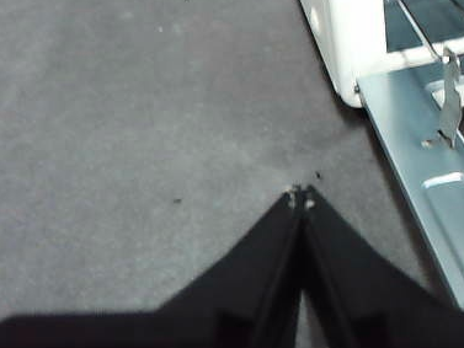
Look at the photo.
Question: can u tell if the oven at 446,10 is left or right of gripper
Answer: Right

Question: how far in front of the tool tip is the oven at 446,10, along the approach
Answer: 27 cm

